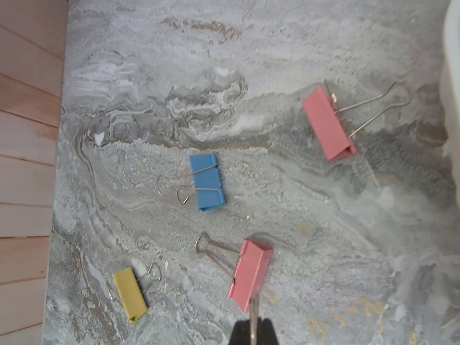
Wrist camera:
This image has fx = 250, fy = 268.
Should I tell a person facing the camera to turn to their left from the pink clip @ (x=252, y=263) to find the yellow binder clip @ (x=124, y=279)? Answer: no
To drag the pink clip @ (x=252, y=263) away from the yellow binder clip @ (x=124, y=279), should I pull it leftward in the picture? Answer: no
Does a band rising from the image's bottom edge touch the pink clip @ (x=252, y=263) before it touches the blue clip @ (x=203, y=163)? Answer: yes
